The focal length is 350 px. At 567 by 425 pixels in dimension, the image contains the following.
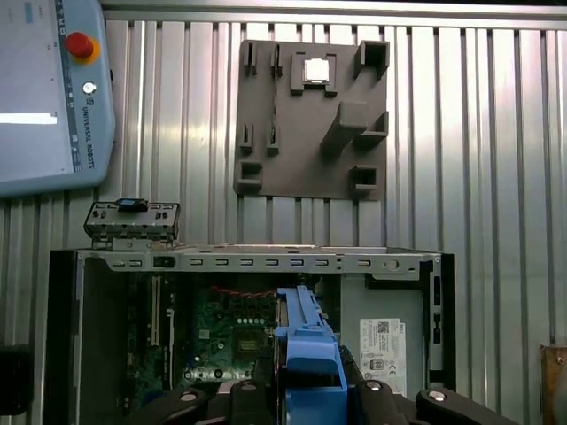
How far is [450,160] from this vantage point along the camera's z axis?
1.612 feet

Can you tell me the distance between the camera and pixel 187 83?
486 millimetres

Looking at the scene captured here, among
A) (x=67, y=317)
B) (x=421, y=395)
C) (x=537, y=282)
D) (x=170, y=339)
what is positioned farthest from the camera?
(x=537, y=282)

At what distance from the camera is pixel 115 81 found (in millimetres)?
483

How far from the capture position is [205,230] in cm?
47.6

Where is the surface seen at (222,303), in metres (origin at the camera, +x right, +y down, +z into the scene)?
(-0.080, 0.114, 0.459)

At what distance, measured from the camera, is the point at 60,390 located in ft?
0.980

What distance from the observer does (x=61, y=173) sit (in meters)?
0.443

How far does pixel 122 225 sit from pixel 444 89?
1.504ft

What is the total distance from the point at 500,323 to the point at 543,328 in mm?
61

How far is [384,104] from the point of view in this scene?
0.489m

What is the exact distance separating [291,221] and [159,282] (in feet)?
0.625

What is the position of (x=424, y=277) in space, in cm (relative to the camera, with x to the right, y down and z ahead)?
(12.9, 5.6, 32.0)

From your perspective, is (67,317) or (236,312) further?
(236,312)

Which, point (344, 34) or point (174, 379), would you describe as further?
point (344, 34)

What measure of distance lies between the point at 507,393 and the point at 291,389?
0.510 metres

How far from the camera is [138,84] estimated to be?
48.4 centimetres

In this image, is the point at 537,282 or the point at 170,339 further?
the point at 537,282

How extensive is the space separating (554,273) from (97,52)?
0.685 m

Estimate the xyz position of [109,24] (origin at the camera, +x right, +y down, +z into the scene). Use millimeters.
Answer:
(-246, -271, 489)

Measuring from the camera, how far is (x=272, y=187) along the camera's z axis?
1.565ft

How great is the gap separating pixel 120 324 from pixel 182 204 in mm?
169

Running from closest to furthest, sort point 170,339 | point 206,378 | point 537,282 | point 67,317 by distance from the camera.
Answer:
1. point 67,317
2. point 170,339
3. point 206,378
4. point 537,282
